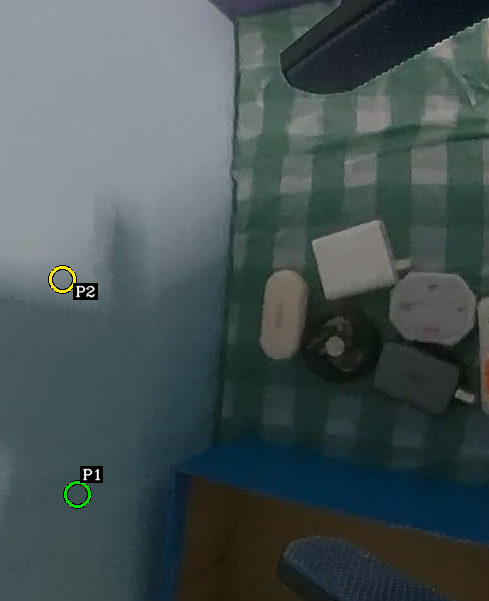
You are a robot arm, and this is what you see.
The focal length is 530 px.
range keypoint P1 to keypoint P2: 0.15 metres
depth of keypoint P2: 0.31 metres
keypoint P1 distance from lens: 0.34 metres
